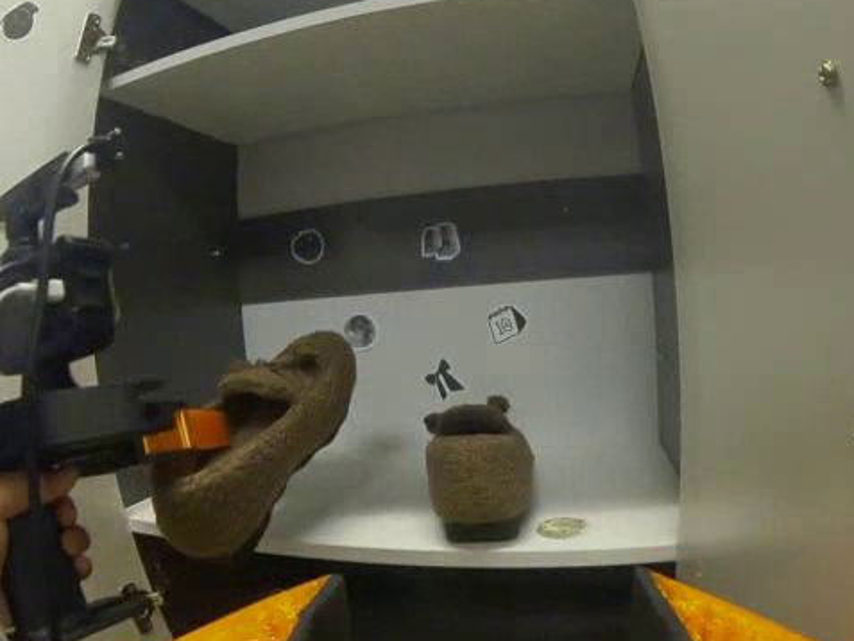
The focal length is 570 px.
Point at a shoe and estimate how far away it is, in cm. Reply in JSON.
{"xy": [475, 453], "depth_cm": 40.3}
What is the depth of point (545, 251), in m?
0.601
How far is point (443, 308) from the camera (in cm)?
62.1
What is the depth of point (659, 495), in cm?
43.3
